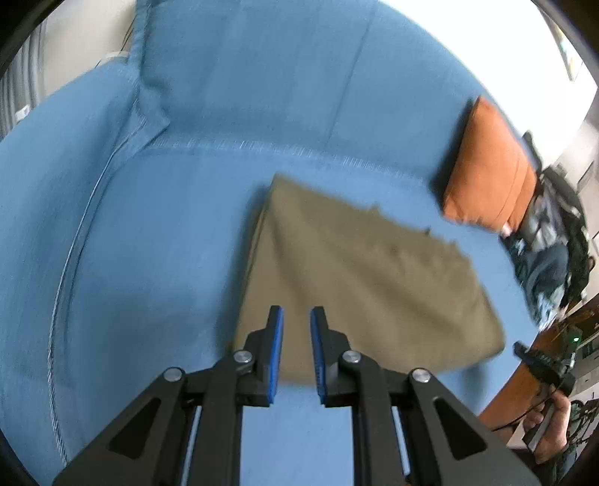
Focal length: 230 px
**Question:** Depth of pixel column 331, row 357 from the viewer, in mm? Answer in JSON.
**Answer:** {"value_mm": 77}

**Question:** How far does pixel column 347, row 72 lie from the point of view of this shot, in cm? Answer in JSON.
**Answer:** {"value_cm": 34.1}

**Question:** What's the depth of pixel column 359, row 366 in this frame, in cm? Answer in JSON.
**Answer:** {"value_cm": 7.0}

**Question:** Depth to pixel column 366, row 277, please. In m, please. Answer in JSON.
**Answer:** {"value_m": 0.300}

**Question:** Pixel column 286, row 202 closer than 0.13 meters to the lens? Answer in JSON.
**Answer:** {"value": false}

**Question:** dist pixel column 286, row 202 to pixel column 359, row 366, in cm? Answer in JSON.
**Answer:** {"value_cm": 27.0}

